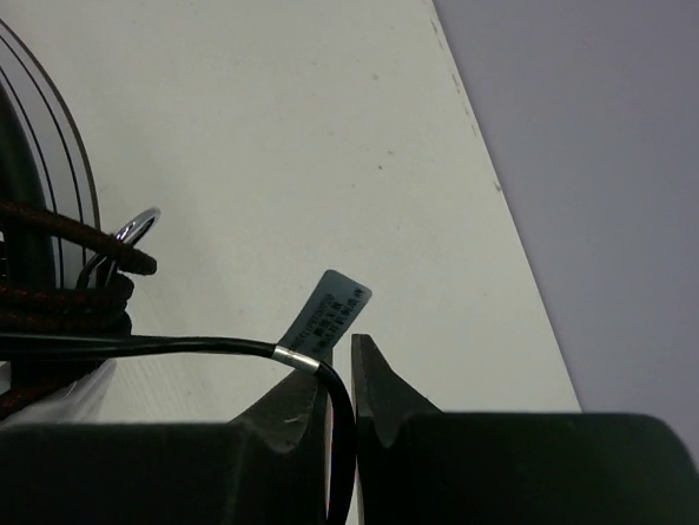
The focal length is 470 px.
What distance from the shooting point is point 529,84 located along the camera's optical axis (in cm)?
57.9

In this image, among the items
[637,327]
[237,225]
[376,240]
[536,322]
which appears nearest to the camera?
[237,225]

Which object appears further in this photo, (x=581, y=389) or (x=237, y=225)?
(x=581, y=389)

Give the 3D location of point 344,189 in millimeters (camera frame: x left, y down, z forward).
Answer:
(5, -76, 487)

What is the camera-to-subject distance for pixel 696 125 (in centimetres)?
47.5

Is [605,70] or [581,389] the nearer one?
[605,70]

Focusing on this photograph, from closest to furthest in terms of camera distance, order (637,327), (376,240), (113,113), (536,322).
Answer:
(113,113) → (376,240) → (637,327) → (536,322)

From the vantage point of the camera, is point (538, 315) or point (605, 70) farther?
point (538, 315)

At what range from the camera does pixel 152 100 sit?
0.377 meters

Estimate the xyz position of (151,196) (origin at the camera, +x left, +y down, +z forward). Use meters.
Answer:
(0.158, -0.052, 0.367)

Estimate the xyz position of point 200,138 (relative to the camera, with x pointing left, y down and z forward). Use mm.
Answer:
(128, -107, 399)

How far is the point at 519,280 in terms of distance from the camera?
654 millimetres

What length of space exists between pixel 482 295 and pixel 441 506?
23.38 inches

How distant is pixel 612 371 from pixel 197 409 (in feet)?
1.863

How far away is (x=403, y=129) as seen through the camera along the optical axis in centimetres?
55.3

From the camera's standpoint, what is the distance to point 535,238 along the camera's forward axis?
655 mm

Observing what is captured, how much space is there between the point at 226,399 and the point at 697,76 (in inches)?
21.36

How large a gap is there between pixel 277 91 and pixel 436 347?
327mm

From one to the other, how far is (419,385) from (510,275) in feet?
0.753

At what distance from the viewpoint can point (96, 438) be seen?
3.4 cm

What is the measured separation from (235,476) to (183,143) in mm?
397

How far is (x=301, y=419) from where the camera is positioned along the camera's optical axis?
7.9 cm

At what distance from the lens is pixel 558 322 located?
68.1 centimetres
